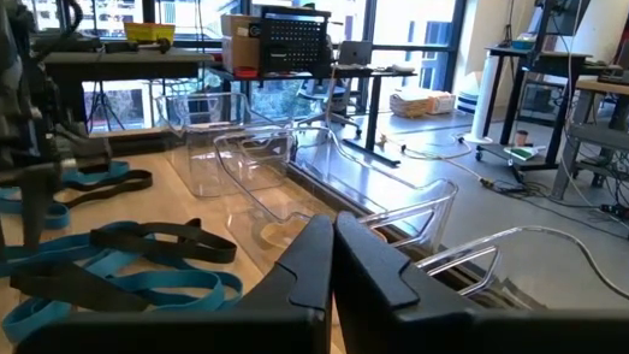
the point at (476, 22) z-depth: 5.2 m
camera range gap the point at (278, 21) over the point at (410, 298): 2.3 m
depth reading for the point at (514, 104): 3.6 m
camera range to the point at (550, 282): 1.9 m
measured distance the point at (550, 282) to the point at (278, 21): 2.0 m
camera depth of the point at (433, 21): 5.1 m
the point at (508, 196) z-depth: 2.9 m
